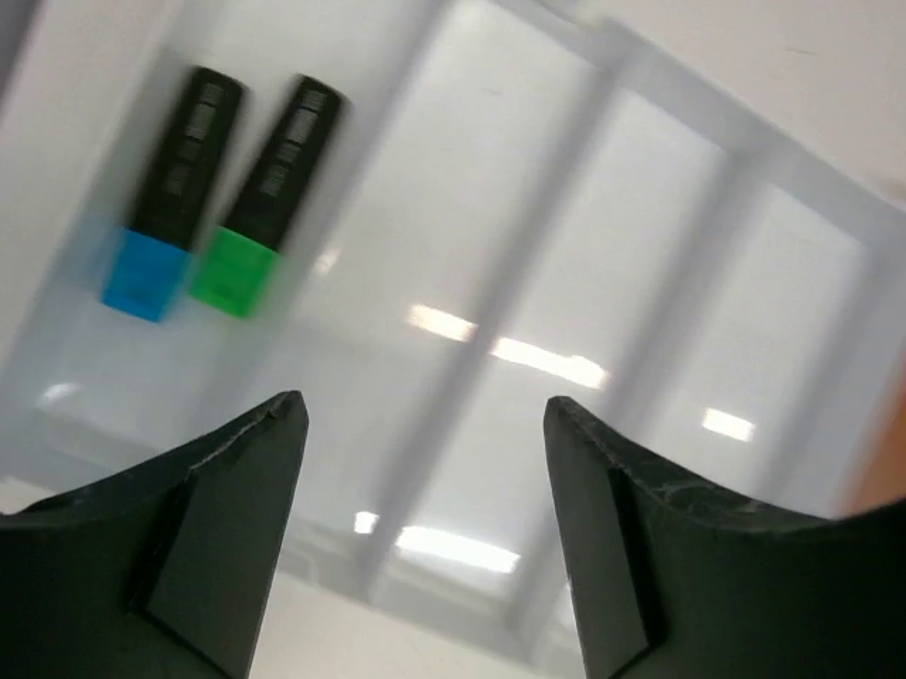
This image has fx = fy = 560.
Operator: If the hand sits mid-frame, which side of it, right or left, has less room to spare because of the blue cap located at x=149, y=268?
Robot: Left.
Operator: On which side should I place a label so it sits over the blue cap located at x=149, y=268, right or left?
Robot: Left.
